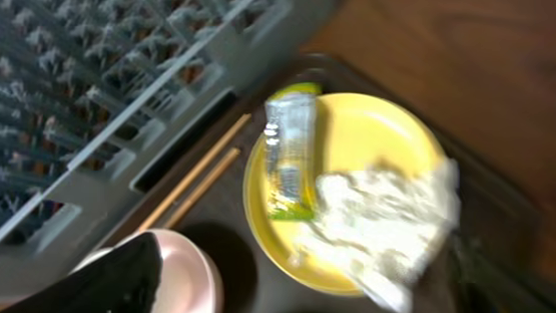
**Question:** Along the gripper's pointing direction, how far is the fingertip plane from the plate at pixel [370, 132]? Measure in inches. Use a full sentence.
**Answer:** The approach depth from the fingertips to the plate at pixel [370, 132] is about 8.9 in.

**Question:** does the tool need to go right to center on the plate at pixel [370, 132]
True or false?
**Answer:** true

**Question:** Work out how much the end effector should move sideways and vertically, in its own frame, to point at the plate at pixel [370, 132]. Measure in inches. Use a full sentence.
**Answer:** Move the gripper 2.8 in to the right and 2.2 in down.

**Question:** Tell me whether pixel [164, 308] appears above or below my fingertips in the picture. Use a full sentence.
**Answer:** In the picture, pixel [164, 308] is below the fingertips.

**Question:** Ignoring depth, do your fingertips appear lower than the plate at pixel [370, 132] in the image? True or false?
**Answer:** True.

